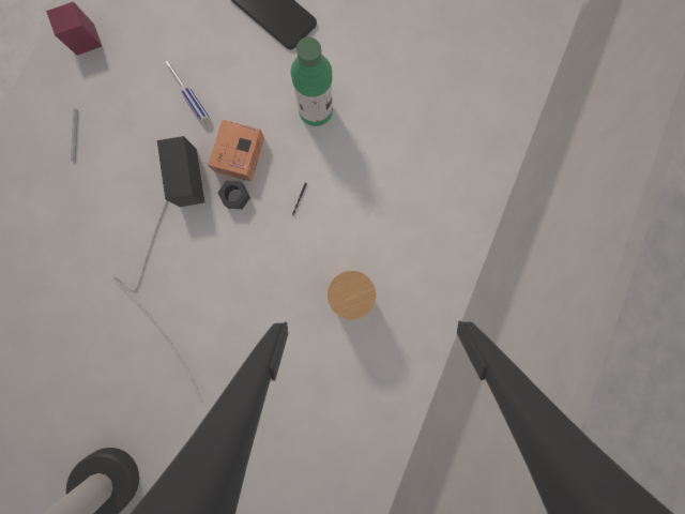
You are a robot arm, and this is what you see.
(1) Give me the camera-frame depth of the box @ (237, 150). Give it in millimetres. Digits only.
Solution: 480
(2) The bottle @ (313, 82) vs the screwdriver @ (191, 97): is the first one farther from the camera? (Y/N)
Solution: N
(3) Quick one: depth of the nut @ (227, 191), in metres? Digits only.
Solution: 0.493
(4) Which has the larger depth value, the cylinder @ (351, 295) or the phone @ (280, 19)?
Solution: phone
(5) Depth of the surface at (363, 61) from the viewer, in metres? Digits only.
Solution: 0.529
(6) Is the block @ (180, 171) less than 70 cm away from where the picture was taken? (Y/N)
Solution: Y
